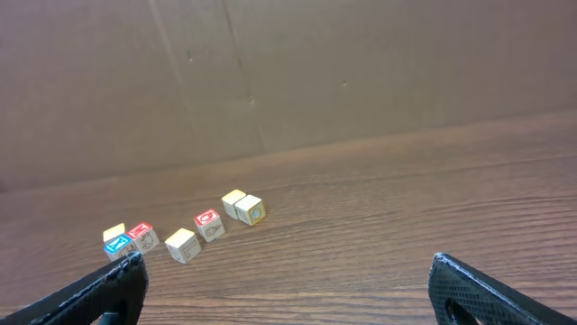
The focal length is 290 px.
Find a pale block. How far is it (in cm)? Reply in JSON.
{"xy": [183, 244], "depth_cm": 37.7}
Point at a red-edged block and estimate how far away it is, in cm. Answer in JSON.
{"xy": [142, 235], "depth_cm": 41.7}
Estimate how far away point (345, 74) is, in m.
0.564
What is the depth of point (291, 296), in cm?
30.5
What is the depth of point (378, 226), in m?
0.370
